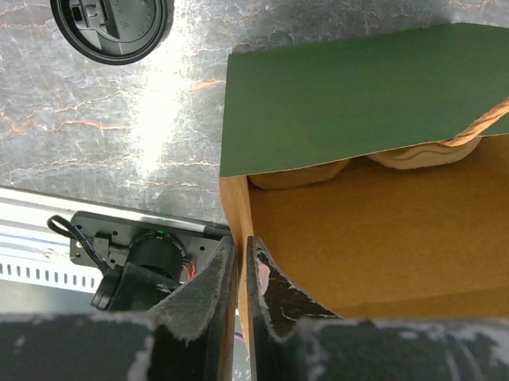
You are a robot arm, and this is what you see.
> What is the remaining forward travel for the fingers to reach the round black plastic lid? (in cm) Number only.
25.0
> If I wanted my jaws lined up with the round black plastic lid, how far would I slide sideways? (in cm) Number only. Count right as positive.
-11.3
